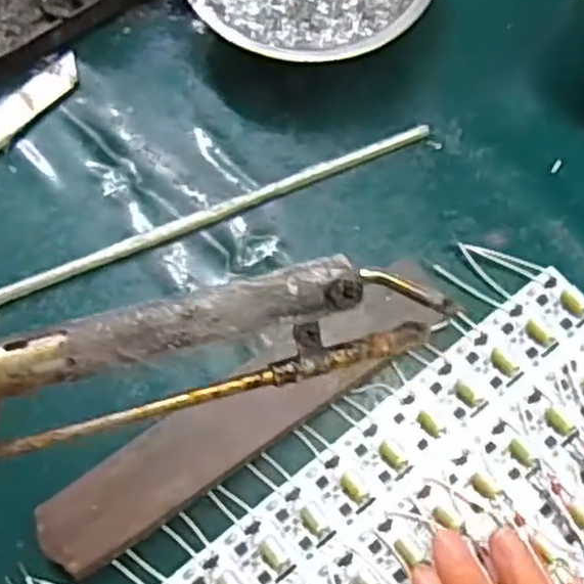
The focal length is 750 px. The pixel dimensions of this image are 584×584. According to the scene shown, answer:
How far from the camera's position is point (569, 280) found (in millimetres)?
359

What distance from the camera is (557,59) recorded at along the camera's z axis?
1.340ft

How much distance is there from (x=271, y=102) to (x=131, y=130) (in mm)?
73

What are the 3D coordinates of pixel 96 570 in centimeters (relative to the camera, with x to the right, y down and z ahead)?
(-8.0, 11.5, 30.1)

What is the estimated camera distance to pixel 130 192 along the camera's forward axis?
37.3cm

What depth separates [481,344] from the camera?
34.8 centimetres

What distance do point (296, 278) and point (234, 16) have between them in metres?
0.268

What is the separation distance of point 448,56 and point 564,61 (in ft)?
0.199

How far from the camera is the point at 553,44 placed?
1.352 ft

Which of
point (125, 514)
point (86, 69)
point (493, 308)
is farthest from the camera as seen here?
point (86, 69)

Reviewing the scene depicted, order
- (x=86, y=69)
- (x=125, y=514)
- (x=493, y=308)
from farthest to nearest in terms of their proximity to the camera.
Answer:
(x=86, y=69)
(x=493, y=308)
(x=125, y=514)

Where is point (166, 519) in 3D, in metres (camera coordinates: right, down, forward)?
(-0.053, 0.095, 0.308)

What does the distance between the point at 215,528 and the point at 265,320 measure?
0.183 meters

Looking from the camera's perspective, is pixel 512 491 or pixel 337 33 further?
pixel 337 33

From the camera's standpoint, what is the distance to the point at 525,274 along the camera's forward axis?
14.22 inches

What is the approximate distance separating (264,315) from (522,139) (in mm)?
271

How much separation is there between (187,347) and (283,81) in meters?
0.269

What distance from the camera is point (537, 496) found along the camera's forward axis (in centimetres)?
32.2

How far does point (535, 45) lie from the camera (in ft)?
1.352

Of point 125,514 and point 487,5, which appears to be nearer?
point 125,514

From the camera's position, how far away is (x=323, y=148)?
0.386m

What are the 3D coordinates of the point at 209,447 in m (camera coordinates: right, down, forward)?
(-0.035, 0.066, 0.314)

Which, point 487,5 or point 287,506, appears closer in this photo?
point 287,506
